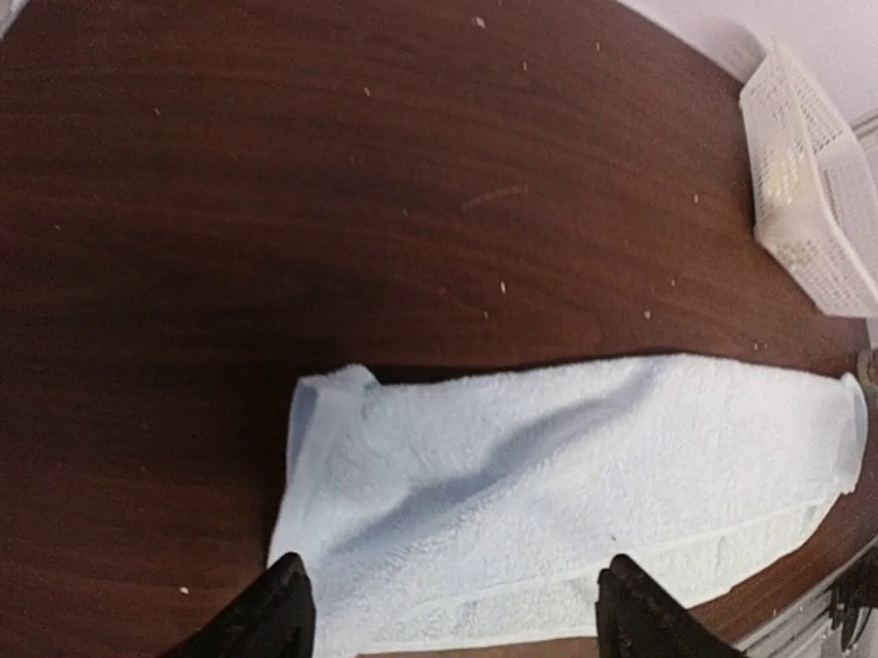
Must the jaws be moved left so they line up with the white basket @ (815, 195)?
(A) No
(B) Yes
A
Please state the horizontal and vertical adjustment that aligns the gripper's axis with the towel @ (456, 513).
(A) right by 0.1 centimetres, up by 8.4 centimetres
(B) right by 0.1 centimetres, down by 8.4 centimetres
B
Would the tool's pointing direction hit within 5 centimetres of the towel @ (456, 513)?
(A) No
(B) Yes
A
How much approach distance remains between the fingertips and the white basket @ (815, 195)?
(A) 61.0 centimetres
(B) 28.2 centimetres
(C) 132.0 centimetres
B
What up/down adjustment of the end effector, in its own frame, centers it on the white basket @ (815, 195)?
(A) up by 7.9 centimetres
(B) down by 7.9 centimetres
A
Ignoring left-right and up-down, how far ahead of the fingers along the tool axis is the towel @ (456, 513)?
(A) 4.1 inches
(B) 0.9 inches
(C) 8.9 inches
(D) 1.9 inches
A
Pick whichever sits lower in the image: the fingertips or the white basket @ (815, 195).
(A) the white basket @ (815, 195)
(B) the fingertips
B
